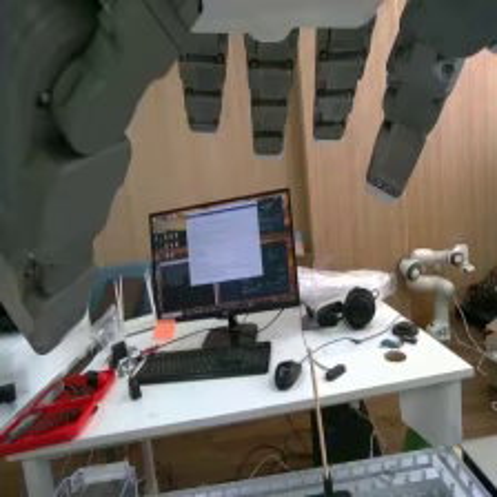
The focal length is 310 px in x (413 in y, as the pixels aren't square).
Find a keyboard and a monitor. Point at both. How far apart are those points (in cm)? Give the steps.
Keyboard: pixel (205, 362), depth ~ 97.5 cm
Monitor: pixel (225, 256), depth ~ 111.8 cm
Gap across the image ~ 26.0 cm
Depth gap = 111.8 - 97.5 = 14.3 cm
Straight-line distance = sqrt(gap across the image**2 + depth gap**2) = sqrt(26.0**2 + 14.3**2) = 29.7 cm
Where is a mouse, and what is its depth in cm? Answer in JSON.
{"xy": [287, 376], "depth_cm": 80.7}
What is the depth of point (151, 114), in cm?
270.3
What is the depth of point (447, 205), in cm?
269.9
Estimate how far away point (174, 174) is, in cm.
273.9
